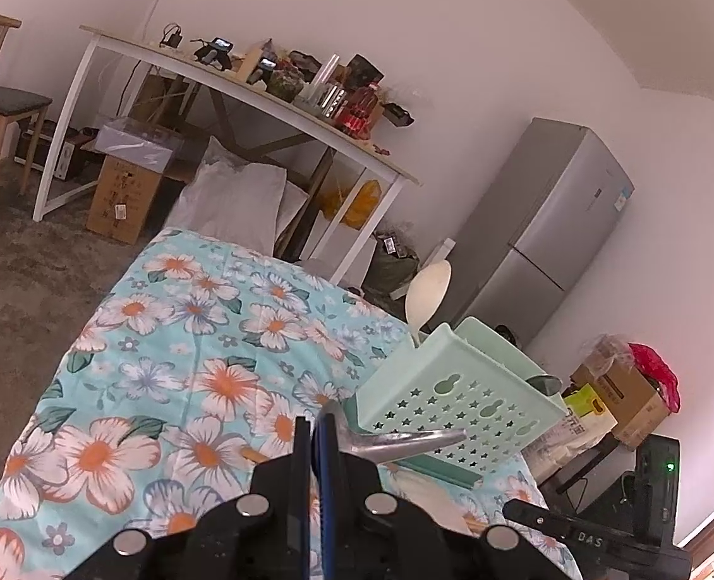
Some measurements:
<question>Camera-to-table near 181,353 range?</question>
<answer>27 centimeters</answer>
<question>camera to the grey fridge near 541,227 distance pls</question>
<answer>192 centimeters</answer>
<question>ok so the cluttered white desk near 244,94 and the point at 407,188, which one is further away from the camera in this shot</question>
<answer>the point at 407,188</answer>
<question>distance from the cluttered white desk near 244,94 to the grey fridge near 541,227?</question>
<answer>162 centimeters</answer>
<question>What's the distance to the point at 302,361 from the camera position?</question>
<answer>35 centimeters</answer>
<question>The point at 539,143 — depth?</question>
<answer>204 centimeters</answer>
<question>Find the distance between the point at 539,300 and the camera.</question>
<answer>212 centimeters</answer>
<question>Is the point at 128,135 nearer than 260 centimeters to the camera or not? Reply YES or NO.</question>
<answer>YES</answer>
